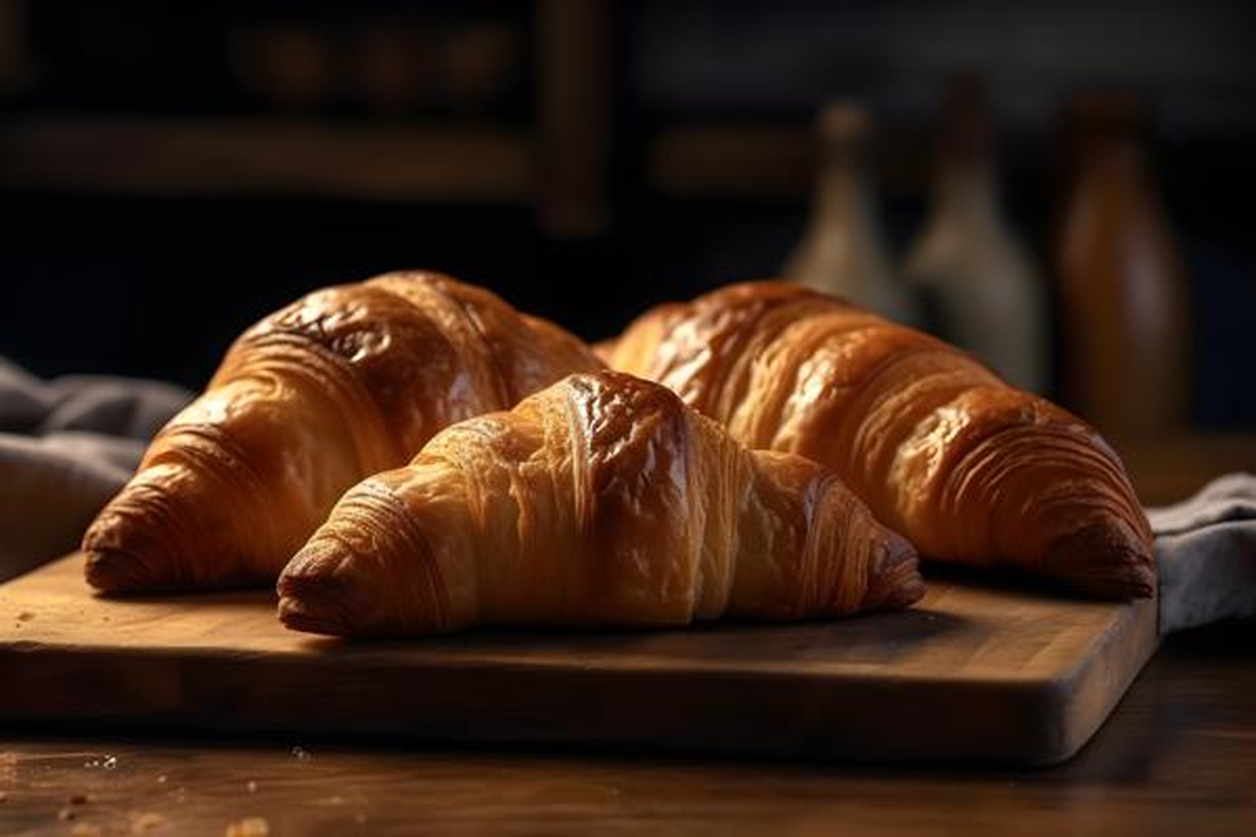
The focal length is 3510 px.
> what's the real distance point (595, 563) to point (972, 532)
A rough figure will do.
approx. 11 cm
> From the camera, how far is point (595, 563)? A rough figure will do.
approx. 81 cm
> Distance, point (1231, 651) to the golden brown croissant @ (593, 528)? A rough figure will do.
approx. 17 cm
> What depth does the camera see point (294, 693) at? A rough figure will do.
approx. 79 cm
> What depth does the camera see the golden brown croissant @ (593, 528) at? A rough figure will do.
approx. 80 cm
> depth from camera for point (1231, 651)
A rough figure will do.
approx. 86 cm
